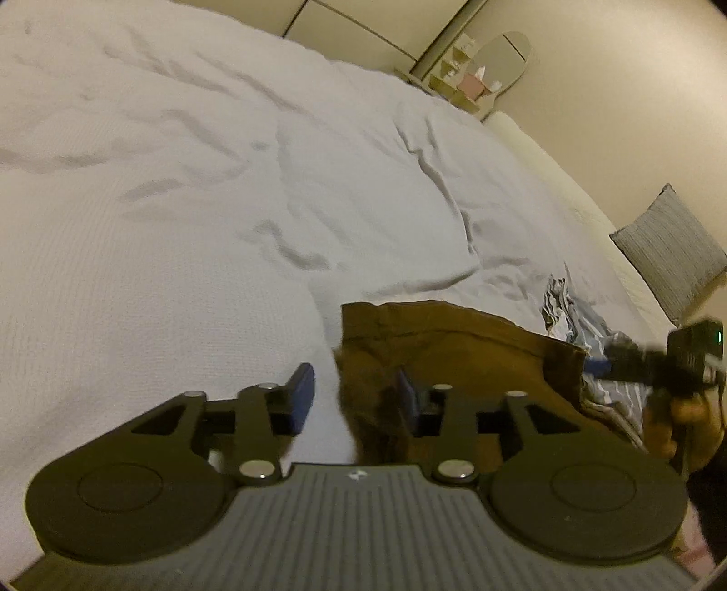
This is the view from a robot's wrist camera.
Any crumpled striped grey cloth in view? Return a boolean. True
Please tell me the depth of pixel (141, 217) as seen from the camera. Around 17.7 centimeters.
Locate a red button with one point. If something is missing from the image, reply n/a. n/a
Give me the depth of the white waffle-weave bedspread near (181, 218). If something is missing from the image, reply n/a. Around 19.9 centimeters.
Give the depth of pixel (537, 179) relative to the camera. Around 106.5 centimeters.
